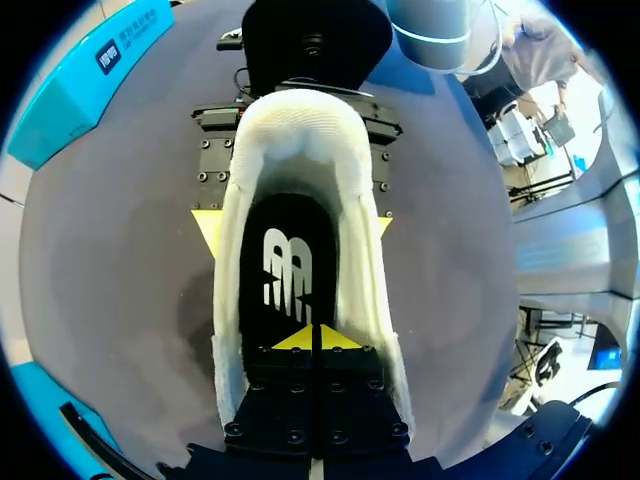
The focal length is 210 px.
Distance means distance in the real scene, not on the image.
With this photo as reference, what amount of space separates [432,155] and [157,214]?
29.4 centimetres

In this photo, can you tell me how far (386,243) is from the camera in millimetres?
179

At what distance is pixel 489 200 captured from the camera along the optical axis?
0.22 m

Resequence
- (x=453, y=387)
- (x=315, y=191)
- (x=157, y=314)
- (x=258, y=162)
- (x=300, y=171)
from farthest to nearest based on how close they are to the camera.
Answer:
(x=453, y=387) > (x=157, y=314) > (x=315, y=191) > (x=300, y=171) > (x=258, y=162)

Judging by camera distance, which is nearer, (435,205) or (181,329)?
(181,329)

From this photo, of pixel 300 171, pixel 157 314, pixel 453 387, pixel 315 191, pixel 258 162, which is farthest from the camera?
pixel 453 387

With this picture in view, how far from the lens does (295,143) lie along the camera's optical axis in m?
0.06

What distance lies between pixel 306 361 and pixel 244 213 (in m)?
0.07

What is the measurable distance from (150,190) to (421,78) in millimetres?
406

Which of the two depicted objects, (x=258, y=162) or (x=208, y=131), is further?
(x=208, y=131)

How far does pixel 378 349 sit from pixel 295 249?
0.07 m

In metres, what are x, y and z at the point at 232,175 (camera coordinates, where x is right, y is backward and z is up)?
(-0.031, -0.070, 0.025)

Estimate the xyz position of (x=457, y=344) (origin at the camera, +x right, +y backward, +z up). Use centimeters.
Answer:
(15.7, -18.1, -11.2)

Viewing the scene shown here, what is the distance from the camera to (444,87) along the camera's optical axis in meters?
0.25

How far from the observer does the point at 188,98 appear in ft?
0.54

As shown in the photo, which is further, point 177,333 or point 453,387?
point 453,387

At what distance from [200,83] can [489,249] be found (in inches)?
16.41

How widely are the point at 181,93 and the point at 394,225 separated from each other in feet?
0.94

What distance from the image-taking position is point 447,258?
0.625ft

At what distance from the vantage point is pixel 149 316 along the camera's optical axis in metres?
0.13

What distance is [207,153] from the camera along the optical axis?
101 mm

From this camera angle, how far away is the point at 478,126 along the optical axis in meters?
0.25

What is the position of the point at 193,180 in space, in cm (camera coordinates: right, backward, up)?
(-10.9, -15.6, 5.7)
